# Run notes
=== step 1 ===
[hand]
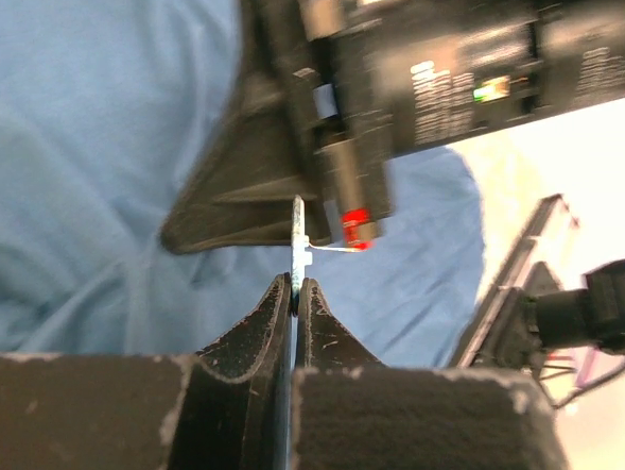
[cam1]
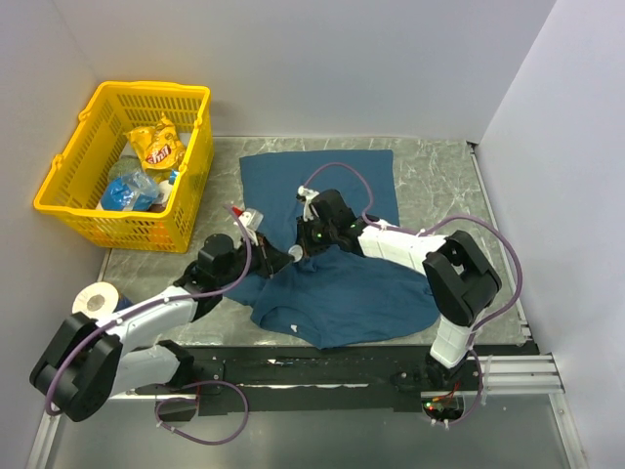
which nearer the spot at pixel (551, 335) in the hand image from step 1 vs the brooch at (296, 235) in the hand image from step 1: brooch at (296, 235) in the hand image from step 1
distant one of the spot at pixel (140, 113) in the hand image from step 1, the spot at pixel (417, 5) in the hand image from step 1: spot at pixel (140, 113) in the hand image from step 1
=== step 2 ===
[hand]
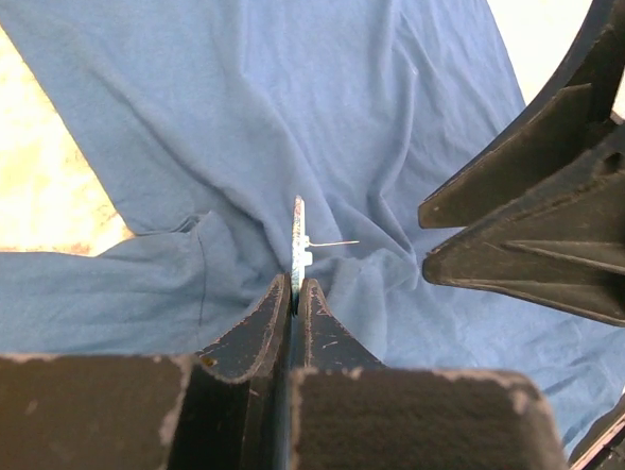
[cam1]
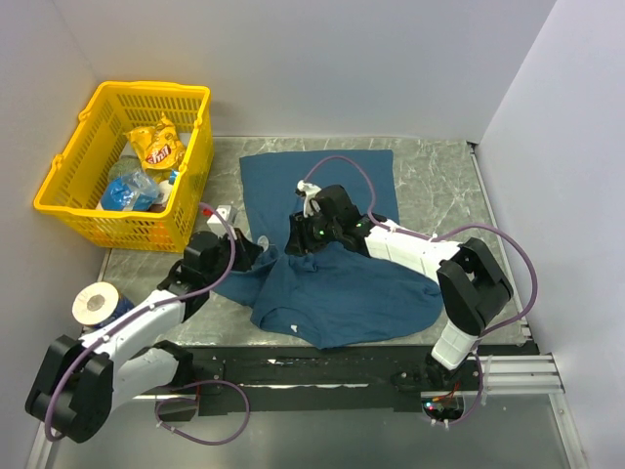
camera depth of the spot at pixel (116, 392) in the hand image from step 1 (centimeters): 3.2
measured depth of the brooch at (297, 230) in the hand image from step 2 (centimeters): 13.7
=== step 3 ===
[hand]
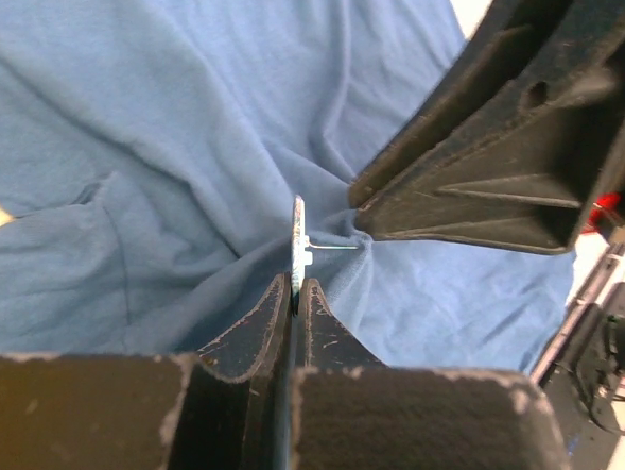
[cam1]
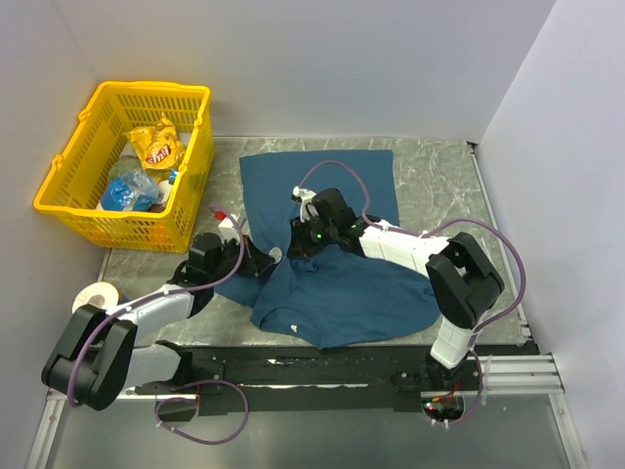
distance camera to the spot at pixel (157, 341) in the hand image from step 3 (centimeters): 18.2
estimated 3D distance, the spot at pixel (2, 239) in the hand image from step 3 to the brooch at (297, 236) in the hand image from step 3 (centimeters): 12.0
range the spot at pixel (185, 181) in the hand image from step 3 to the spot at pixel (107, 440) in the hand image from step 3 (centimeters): 18.0
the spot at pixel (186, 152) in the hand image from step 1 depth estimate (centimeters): 28.9
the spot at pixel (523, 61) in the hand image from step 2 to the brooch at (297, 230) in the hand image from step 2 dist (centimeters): 46.3
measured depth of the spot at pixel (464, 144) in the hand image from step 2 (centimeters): 38.5
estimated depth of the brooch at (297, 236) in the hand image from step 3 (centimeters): 13.2
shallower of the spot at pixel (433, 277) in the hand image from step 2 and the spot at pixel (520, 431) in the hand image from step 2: spot at pixel (520, 431) in the hand image from step 2
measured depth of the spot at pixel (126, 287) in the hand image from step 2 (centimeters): 20.7
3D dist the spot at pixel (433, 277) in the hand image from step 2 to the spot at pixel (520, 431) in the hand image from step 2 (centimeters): 14.5
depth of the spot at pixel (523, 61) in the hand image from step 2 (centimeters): 47.3
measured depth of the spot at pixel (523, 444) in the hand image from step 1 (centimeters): 3.0
